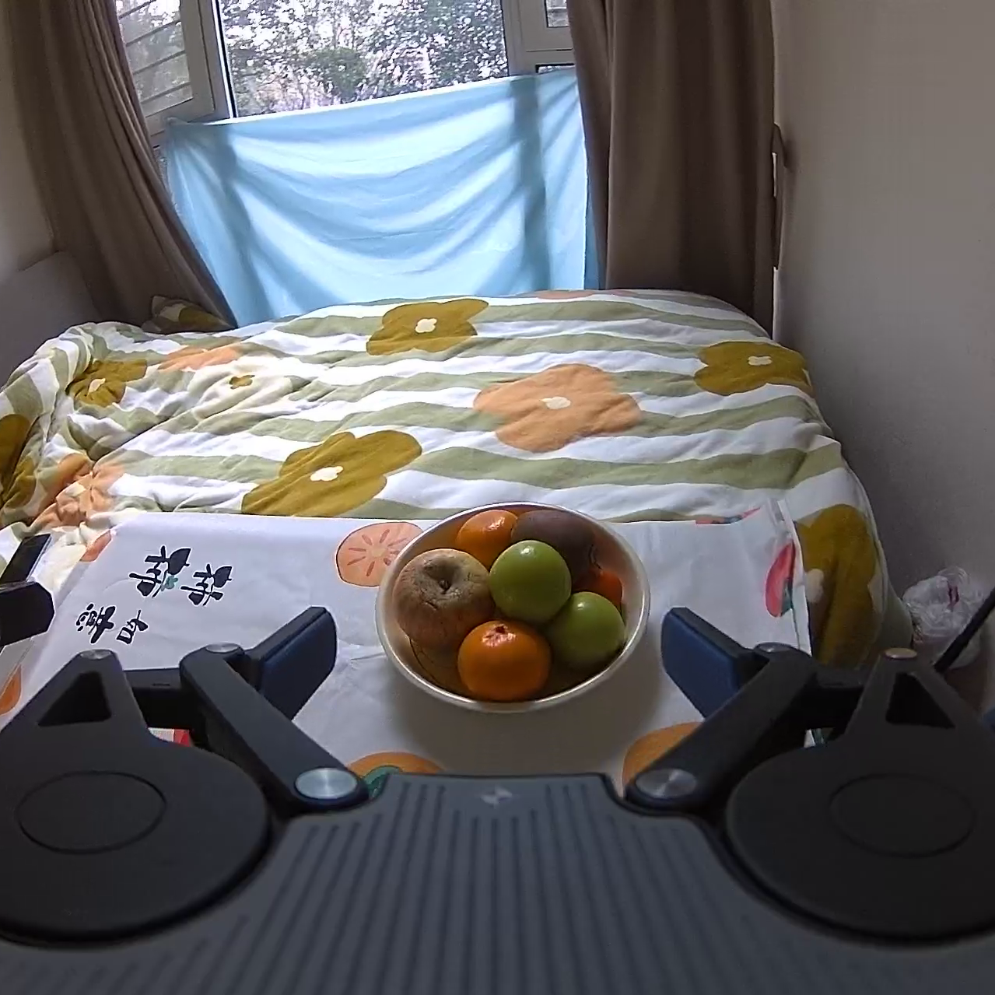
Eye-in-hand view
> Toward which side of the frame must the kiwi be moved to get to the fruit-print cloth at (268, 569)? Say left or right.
left
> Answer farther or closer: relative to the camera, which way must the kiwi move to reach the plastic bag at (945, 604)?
farther
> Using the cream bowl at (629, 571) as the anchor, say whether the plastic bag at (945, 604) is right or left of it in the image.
right
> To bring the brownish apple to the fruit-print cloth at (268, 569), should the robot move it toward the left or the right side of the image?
left
